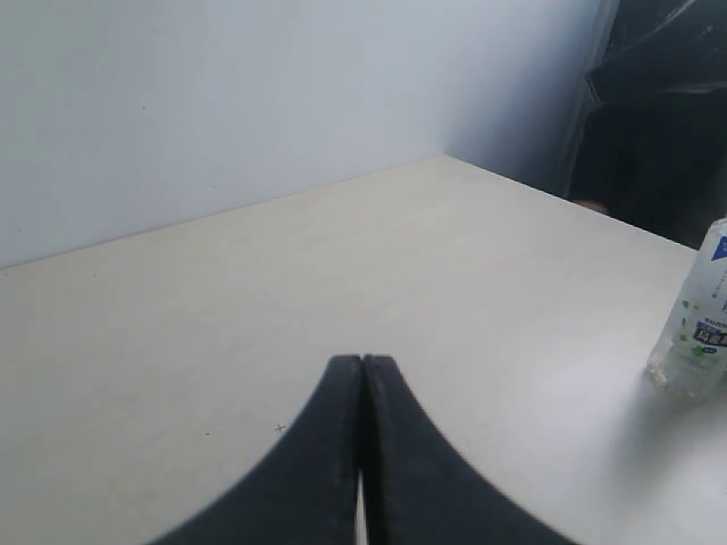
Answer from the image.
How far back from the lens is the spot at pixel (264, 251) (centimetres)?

71.7 centimetres

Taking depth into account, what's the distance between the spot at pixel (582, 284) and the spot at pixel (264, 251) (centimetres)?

40.4 centimetres

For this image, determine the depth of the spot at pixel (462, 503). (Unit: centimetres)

6.7 centimetres

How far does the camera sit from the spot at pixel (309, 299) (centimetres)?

62.7 centimetres

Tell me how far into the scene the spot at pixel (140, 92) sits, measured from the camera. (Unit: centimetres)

66.1 centimetres

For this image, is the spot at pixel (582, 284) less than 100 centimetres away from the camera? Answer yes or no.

yes

